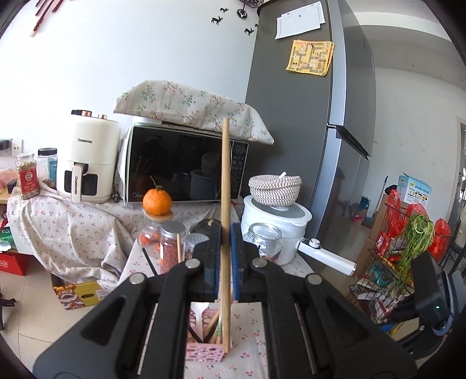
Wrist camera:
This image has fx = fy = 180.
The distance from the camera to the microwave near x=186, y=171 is 60.1 centimeters.
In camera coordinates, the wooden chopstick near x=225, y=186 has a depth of 13.8 centimeters.
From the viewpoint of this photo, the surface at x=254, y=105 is 92.9 centimeters away.
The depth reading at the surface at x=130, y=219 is 54.6 centimeters.
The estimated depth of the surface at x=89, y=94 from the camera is 56.2 centimeters.
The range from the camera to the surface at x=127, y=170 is 49.3 centimeters.
